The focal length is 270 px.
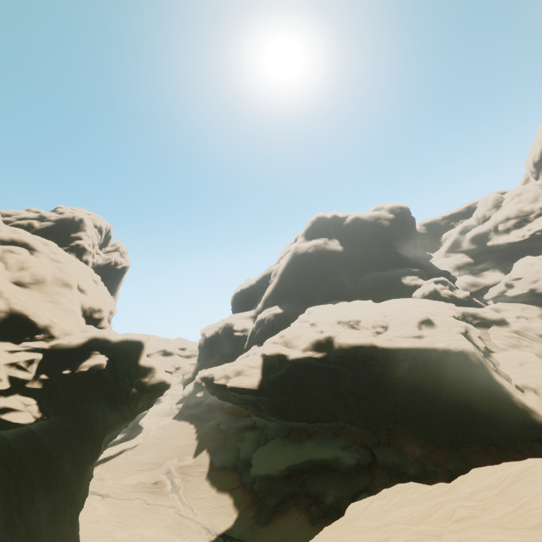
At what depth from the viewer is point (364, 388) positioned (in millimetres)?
29141

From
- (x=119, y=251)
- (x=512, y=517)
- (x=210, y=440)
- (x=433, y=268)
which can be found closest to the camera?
(x=512, y=517)

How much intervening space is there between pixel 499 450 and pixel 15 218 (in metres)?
70.0

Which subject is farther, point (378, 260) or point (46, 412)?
point (378, 260)

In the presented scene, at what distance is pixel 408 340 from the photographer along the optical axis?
29609 mm

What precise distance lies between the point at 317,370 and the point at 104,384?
2138 cm

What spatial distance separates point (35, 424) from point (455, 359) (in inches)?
1394

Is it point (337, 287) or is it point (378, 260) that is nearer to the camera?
point (337, 287)

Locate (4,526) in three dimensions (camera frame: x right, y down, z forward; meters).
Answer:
(-15.37, 14.74, 15.64)

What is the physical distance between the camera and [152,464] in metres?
43.3

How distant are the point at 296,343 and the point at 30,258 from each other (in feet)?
99.3

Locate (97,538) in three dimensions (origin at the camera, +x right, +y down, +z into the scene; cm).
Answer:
(-1765, 2724, 2762)

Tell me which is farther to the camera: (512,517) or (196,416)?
(196,416)

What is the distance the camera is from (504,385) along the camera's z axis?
2439 centimetres

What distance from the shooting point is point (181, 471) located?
41.5m

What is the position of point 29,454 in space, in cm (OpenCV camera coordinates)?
(-1589, 1205, 1781)

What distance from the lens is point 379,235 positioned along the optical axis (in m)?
76.3

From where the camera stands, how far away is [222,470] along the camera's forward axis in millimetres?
40500

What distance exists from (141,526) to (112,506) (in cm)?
593

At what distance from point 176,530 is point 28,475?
77.4 feet

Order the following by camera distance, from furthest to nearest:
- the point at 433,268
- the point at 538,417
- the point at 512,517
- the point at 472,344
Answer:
the point at 433,268 > the point at 472,344 > the point at 538,417 > the point at 512,517

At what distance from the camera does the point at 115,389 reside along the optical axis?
21.4 m

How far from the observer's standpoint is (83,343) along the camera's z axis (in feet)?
71.9
